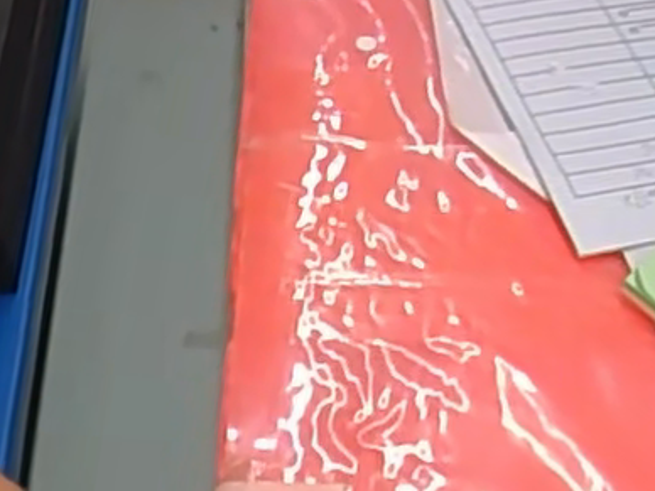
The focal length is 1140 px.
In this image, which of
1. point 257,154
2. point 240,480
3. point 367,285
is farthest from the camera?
point 257,154

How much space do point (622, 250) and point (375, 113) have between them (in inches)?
3.97

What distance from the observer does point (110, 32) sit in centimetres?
161.6

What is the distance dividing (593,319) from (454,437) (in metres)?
0.06

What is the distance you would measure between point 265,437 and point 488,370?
0.230 ft

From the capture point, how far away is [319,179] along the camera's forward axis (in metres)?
0.39

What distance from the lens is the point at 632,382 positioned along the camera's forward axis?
0.35 metres

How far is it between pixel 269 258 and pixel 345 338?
0.04 meters

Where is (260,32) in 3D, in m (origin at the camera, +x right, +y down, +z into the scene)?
(-0.026, -0.084, 0.450)

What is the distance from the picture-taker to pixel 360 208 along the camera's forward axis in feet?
1.26

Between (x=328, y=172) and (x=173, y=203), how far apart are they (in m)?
1.17

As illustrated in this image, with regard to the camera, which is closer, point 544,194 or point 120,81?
point 544,194

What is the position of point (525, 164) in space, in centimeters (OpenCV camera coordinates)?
(6.9, -2.8, 39.8)

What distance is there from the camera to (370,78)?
42.3 cm

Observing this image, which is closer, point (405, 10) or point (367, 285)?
point (367, 285)

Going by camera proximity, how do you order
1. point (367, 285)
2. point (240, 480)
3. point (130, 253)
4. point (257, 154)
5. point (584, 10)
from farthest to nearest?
1. point (130, 253)
2. point (584, 10)
3. point (257, 154)
4. point (367, 285)
5. point (240, 480)

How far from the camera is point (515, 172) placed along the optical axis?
0.40 meters

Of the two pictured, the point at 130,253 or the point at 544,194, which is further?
the point at 130,253

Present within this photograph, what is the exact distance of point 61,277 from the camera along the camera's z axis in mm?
1457

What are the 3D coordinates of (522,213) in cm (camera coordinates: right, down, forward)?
(6.6, -1.1, 38.7)

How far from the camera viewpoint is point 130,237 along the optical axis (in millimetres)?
1501

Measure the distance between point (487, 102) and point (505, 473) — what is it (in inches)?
5.81

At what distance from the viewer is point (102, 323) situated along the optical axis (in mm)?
1440
